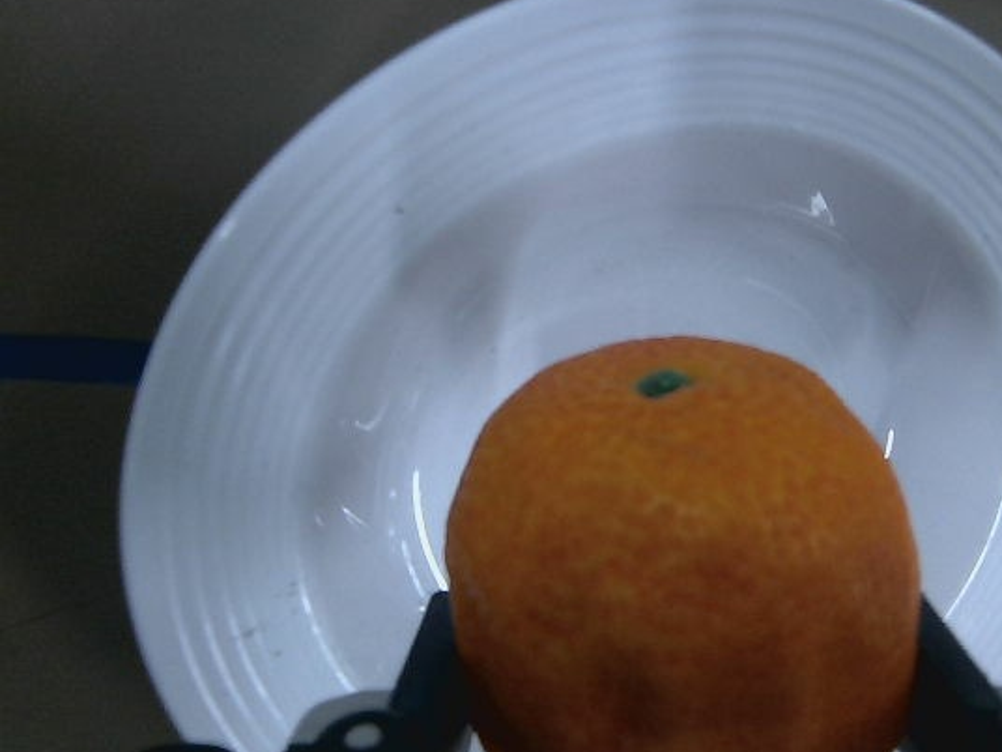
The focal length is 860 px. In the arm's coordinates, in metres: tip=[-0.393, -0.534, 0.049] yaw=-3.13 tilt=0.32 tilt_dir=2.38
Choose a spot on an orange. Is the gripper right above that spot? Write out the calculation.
Orange: at (683, 560)
Going straight down, the gripper lands at: (611, 503)
Gap right in the image: about -0.011 m (as if seen from straight overhead; perspective puts the point's pixel right of the landing spot)
Gap up in the image: about 0.042 m (as if seen from straight overhead; perspective puts the point's pixel below the landing spot)
Image right, in the arm's axes = (cos(yaw), sin(yaw)) = (cos(-3.13), sin(-3.13)) = (-1.000, -0.012)
Image up, in the arm's axes = (-sin(yaw), cos(yaw)) = (0.012, -1.000)
Move = gap right * image right + gap up * image up = -0.011 * (-1.000, -0.012) + 0.042 * (0.012, -1.000) = (0.012, -0.042) m
Target = tip + move = (-0.393, -0.534) + (0.012, -0.042) = (-0.381, -0.576) m
Length of the move = sqrt(0.012^2 + (-0.042)^2) = 0.044 m
Lined up (within 0.02 m)? 0.044 >= 0.02, so no
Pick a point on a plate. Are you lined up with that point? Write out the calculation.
Plate: at (767, 156)
Going straight down, the gripper lands at: (611, 503)
Gap right in the image: about 0.028 m
Gap up in the image: about 0.082 m
Image right, in the arm's axes = (cos(yaw), sin(yaw)) = (cos(-3.13), sin(-3.13)) = (-1.000, -0.012)
Image up, in the arm's axes = (-sin(yaw), cos(yaw)) = (0.012, -1.000)
Move = gap right * image right + gap up * image up = 0.028 * (-1.000, -0.012) + 0.082 * (0.012, -1.000) = (-0.027, -0.082) m
Target = tip + move = (-0.393, -0.534) + (-0.027, -0.082) = (-0.420, -0.616) m
Length of the move = sqrt((-0.027)^2 + (-0.082)^2) = 0.086 m
Lined up (within 0.02 m)? 0.086 >= 0.02, so no
